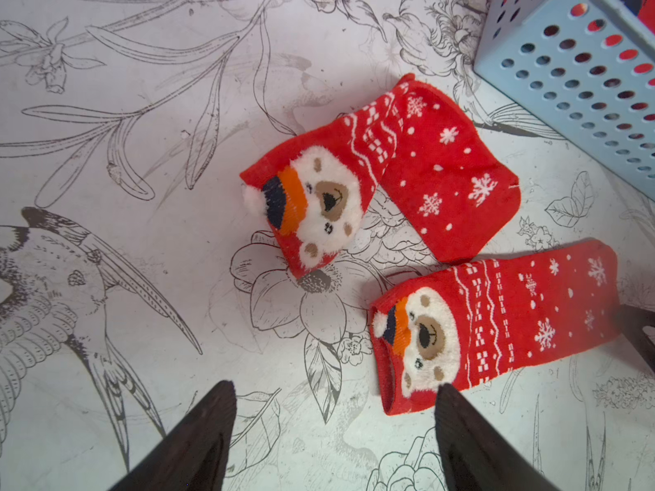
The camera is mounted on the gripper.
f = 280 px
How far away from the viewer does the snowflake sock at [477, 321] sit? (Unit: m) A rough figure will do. 0.20 metres.
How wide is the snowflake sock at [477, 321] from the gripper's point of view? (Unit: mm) 82 millimetres.
